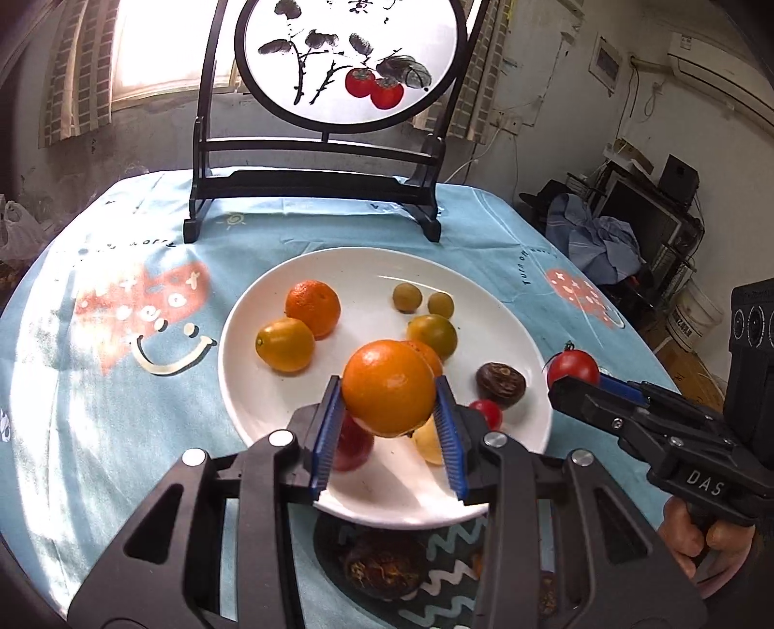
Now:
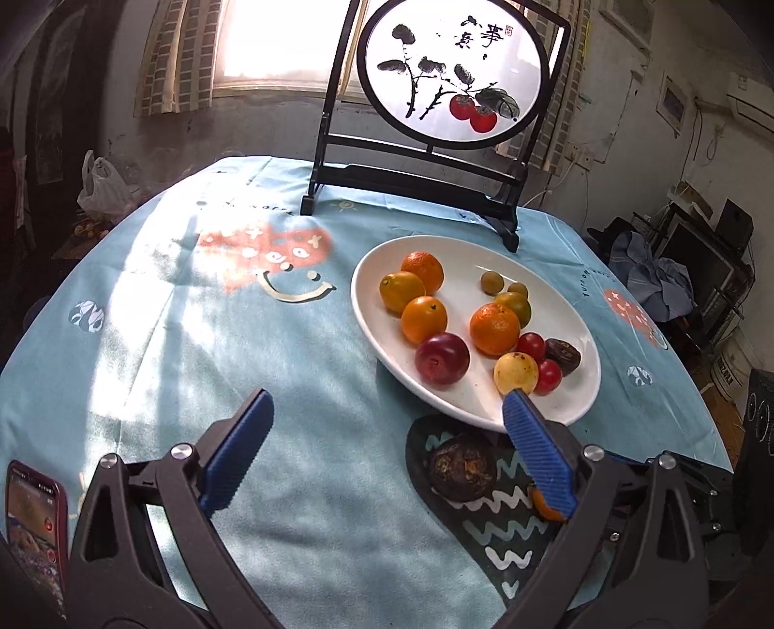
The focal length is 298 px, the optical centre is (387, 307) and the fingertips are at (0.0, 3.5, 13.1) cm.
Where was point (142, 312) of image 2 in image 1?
[37, 411]
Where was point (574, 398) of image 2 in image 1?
[523, 438]
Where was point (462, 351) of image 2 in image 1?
[358, 433]
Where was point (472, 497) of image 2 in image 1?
[401, 594]
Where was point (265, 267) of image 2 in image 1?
[139, 330]
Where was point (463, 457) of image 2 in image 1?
[379, 562]
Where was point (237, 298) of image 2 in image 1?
[113, 380]
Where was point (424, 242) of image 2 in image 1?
[319, 260]
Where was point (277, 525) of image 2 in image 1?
out of view
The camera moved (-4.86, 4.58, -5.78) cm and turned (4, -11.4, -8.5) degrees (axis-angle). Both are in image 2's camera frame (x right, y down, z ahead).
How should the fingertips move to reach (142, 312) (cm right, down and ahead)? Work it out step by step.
Same point in image 1: (37, 411)
Lens distortion: too large to triangulate
Depth by eye ≈ 19.3 cm
Right of the camera ≈ -21.1 cm
Down from the camera ≈ 0.5 cm
From the fingertips = (right, down, depth) − fingertips = (-21.1, 0.5, 19.3) − (0.0, 3.5, 13.1) = (-21.1, -3.0, 6.2) cm
Between the fingers? no
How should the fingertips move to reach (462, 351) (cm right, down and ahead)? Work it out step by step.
Same point in image 1: (358, 433)
Lens distortion: small
Without the rotation = (358, 433) rotated by (-4, 11.4, 8.5) degrees = (397, 456)
Parallax in y = 456 − 351 = 105 px
Pixels from centre = 456 − 307 = 149 px
Depth = (focal length × move down − pixels from centre × move ahead) ÷ parallax = (298 × 4.58 − 149 × (-5.78)) ÷ 105 = (1364.84 − (-861.22)) ÷ 105 = 2226.06 ÷ 105 = 21.2 cm
Right of the camera ≈ 5.5 cm
Down from the camera ≈ 3.3 cm
From the fingertips = (right, down, depth) − fingertips = (5.5, 3.3, 21.2) − (0.0, 3.5, 13.1) = (5.5, -0.2, 8.1) cm
Between the fingers? no
